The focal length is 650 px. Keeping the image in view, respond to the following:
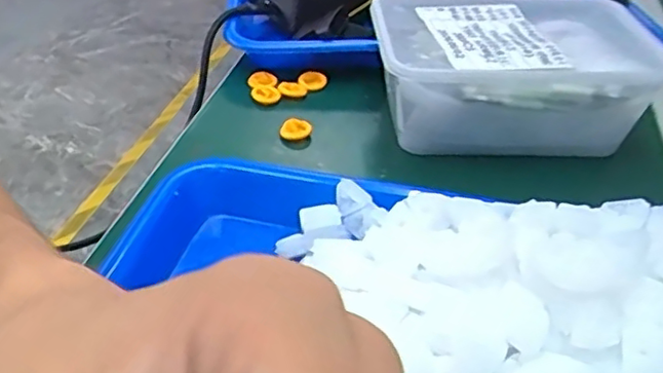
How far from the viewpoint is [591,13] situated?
42.8cm

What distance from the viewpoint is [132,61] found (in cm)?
198.7

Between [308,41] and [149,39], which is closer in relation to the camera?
[308,41]

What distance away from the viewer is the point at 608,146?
39.8 centimetres

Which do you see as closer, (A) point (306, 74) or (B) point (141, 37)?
(A) point (306, 74)

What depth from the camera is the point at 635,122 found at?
0.391 metres

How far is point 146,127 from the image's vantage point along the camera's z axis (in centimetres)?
159.2

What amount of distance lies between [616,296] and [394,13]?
0.859 feet

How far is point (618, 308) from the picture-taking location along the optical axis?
0.224m

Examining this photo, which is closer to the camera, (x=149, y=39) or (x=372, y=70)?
(x=372, y=70)

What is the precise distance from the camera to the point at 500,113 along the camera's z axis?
1.245 ft

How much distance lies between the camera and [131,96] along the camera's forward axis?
1744 millimetres

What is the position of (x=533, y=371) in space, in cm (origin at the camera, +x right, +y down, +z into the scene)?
(6.5, 6.0, 21.1)

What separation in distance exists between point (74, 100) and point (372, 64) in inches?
56.60

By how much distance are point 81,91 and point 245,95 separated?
1432 millimetres

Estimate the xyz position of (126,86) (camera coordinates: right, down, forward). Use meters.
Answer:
(-0.569, -0.277, 1.790)

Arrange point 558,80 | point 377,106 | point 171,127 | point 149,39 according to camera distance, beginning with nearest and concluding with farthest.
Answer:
point 558,80, point 377,106, point 171,127, point 149,39

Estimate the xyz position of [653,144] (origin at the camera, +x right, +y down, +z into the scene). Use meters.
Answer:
(0.196, -0.026, 0.400)

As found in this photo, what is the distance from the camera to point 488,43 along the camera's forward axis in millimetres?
391

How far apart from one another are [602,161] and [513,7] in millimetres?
117

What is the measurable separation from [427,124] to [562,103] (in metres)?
0.077

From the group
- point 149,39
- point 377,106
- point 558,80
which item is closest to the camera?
point 558,80

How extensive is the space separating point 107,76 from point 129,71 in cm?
14.4
